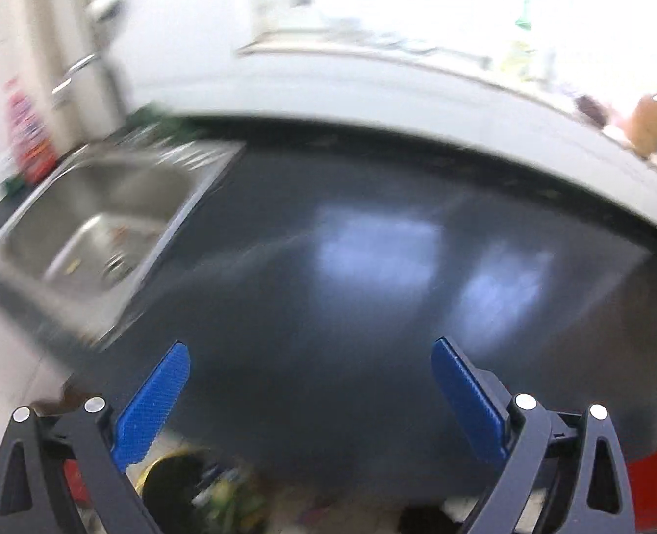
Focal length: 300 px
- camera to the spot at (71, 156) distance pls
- Somewhere near 19.8 inches.
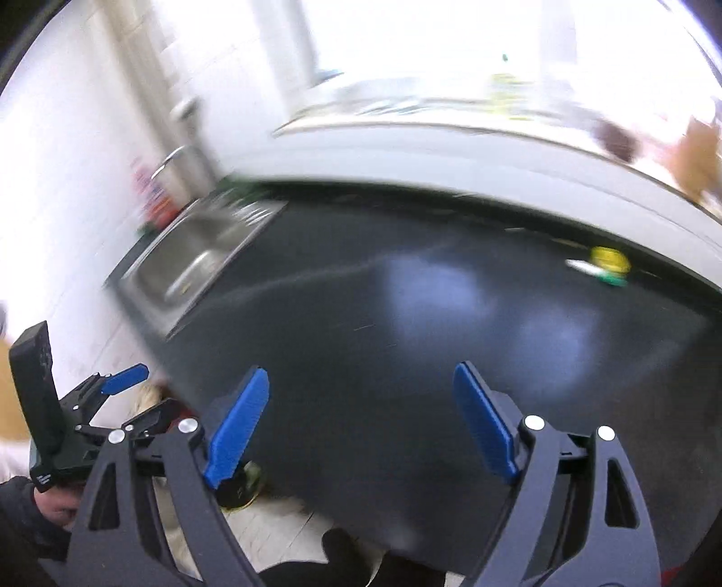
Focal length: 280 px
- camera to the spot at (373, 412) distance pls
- Somewhere near 11.8 inches.
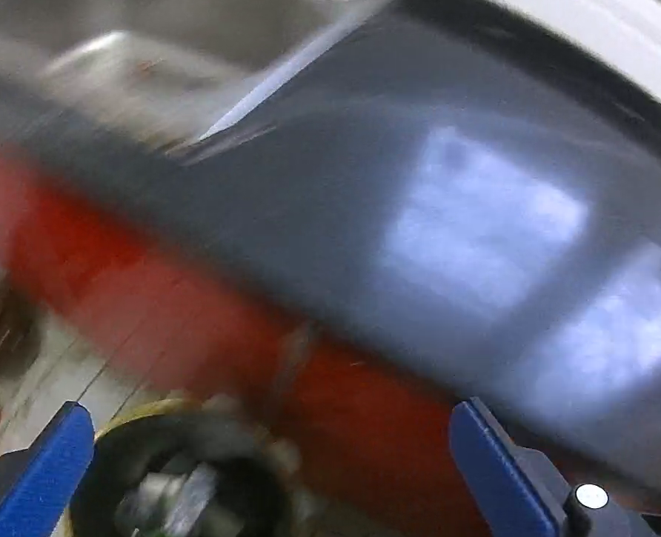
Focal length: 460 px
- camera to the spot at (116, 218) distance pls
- Somewhere near 10.7 inches.
